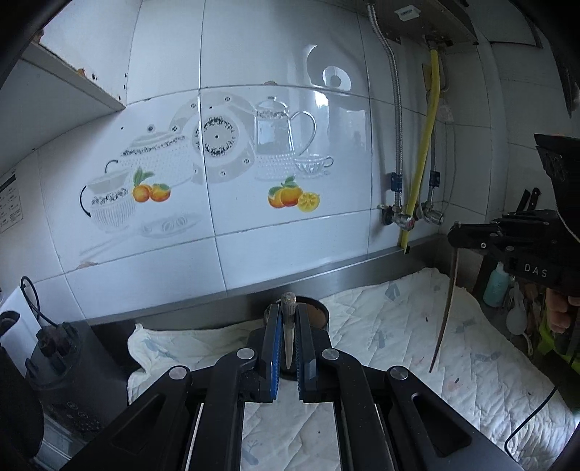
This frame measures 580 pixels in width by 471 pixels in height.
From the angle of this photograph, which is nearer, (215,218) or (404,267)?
(215,218)

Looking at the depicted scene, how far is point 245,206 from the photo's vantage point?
1.182ft

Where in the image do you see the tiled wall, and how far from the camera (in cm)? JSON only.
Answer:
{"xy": [254, 127], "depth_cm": 31.4}

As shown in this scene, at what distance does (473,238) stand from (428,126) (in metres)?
0.36

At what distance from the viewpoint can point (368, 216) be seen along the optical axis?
1.542 feet

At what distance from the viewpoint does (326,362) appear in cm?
7.1

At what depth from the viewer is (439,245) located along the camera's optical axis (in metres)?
0.60

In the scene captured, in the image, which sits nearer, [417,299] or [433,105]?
[433,105]

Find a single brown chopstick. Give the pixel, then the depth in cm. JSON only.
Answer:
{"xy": [289, 326], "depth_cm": 12.3}

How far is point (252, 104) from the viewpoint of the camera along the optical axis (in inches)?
11.67

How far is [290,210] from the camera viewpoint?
1.292 feet

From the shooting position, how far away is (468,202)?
0.48m

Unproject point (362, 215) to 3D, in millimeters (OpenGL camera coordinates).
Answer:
(156, 79, -463)

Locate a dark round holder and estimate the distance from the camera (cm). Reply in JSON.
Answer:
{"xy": [319, 315], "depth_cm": 35.3}

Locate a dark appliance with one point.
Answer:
[62, 348]

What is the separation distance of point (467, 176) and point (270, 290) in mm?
614

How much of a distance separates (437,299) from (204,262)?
0.54 m

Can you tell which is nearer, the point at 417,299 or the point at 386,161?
the point at 386,161

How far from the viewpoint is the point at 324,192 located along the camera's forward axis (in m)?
0.41

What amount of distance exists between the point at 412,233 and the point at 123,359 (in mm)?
755

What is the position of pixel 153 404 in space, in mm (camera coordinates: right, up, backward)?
(-42, -47, -46)
